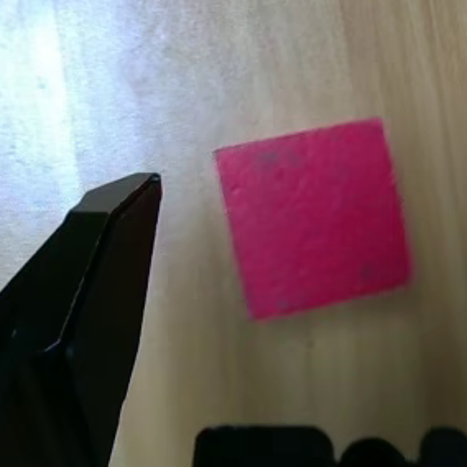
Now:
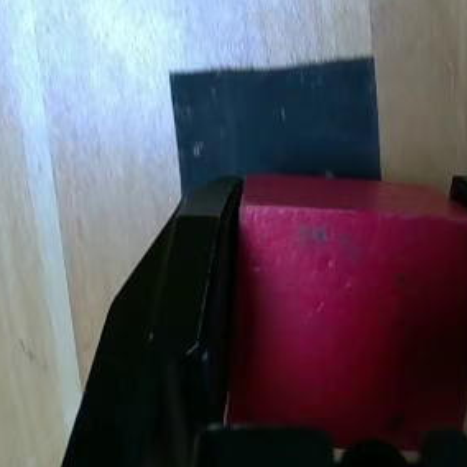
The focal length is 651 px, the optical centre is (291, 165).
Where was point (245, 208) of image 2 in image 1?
on the gripper
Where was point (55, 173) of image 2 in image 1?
out of view
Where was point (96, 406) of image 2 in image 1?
on the gripper
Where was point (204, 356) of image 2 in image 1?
on the gripper
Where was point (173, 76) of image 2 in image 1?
out of view
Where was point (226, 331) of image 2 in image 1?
on the gripper
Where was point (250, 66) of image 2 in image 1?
out of view
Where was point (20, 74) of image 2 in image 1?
out of view
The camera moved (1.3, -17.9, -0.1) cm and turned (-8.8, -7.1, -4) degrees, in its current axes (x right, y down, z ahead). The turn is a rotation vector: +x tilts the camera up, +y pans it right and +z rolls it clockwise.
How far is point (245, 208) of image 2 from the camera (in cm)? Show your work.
In image 1: it moves with the camera, so can't triangulate
Depth by eye ≈ 10.8 cm
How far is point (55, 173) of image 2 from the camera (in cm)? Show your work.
In image 1: out of view, so can't triangulate
Depth by eye ≈ 16.4 cm
